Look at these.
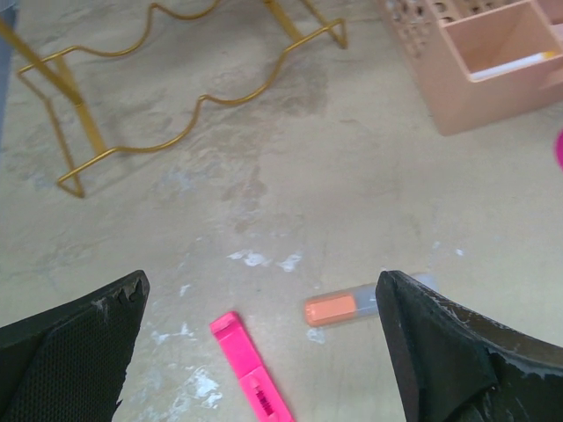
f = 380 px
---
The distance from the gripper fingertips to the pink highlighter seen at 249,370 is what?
212 millimeters.

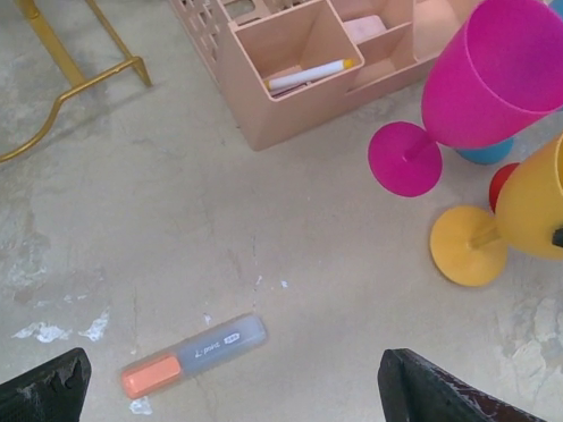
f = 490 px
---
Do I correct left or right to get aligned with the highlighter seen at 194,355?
Left.

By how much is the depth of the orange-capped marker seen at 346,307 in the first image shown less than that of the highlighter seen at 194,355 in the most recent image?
52 millimeters.

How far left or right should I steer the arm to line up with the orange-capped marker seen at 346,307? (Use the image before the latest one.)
57 millimeters to the right.

